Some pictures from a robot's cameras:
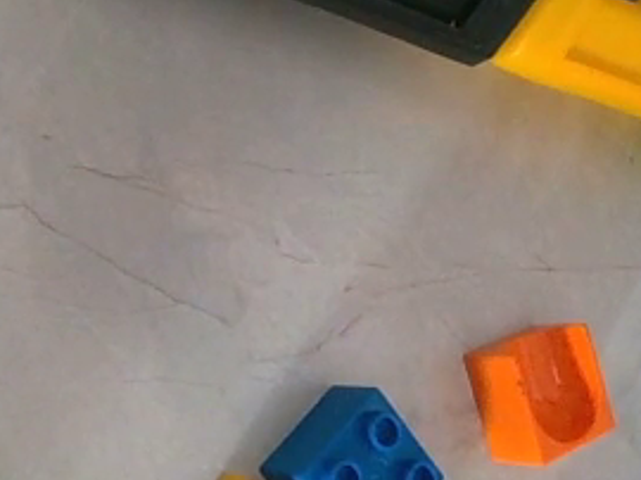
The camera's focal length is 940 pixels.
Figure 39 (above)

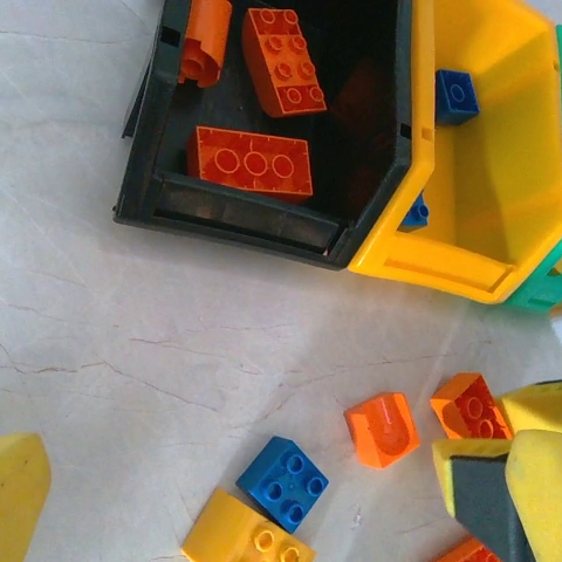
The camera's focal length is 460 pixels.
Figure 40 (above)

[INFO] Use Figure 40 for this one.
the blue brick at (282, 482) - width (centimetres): 3.6
